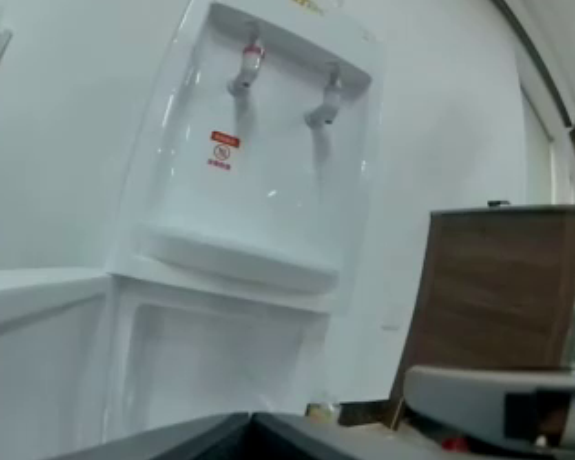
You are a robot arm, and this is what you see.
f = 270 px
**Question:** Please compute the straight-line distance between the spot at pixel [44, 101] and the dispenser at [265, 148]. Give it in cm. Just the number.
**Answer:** 47.1

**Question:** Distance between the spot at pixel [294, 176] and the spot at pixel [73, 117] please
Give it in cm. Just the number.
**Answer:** 45.0

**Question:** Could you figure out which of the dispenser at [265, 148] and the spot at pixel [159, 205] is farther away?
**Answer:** dispenser at [265, 148]

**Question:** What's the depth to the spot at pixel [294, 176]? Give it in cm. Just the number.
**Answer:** 35.5

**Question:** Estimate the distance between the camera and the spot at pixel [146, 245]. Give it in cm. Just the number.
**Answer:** 24.2

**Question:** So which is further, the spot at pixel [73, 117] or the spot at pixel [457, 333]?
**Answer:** spot at pixel [457, 333]

